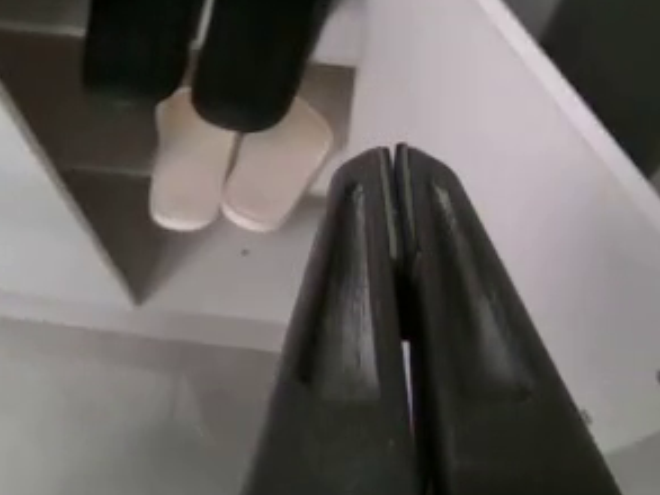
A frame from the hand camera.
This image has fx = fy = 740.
(1) Is it the surface at column 203, row 86 or the surface at column 580, row 318 that's farther from the camera? Return JSON.
Solution: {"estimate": "surface at column 203, row 86"}
(2) What is the distance between the camera and the surface at column 233, row 140 (cm)? Return JSON.
Solution: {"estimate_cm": 77.6}
(3) Distance from the surface at column 354, row 3 to the surface at column 233, row 140 (cm)? Return JSON.
Solution: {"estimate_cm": 23.9}
(4) hey which is further back, the surface at column 634, row 473 or the surface at column 190, row 48
Return JSON.
Solution: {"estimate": "surface at column 634, row 473"}
(5) What distance is the surface at column 246, row 106 from the camera at (cm)? Return JSON.
Solution: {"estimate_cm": 54.7}
(6) Estimate the distance from the camera to the surface at column 354, row 3. In cm, please. Return JSON.
Solution: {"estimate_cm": 58.9}
(7) How far apart are the surface at column 203, row 86 and the surface at column 580, row 318 in real space, point to point (cm)? Return JSON.
Solution: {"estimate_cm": 34.1}
